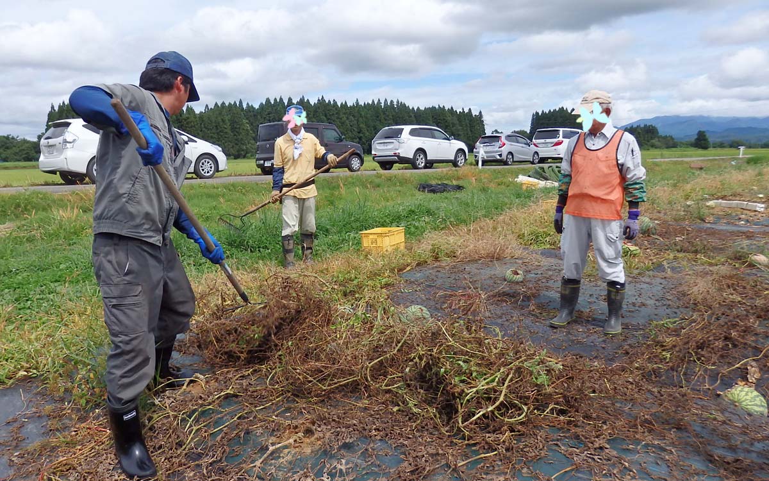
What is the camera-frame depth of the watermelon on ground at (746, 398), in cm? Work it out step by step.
Edge pixels: (729, 388), (768, 413)
Physical span parallel to the image plane ≈ 25.5 cm
Span in pixels = sqrt((768 - 729)^2 + (413 - 388)^2) = 46 px
Focal length ≈ 530 px
Distance = focal length * physical span / span in pixels = 530 * 25.5 / 46 = 293.8 cm
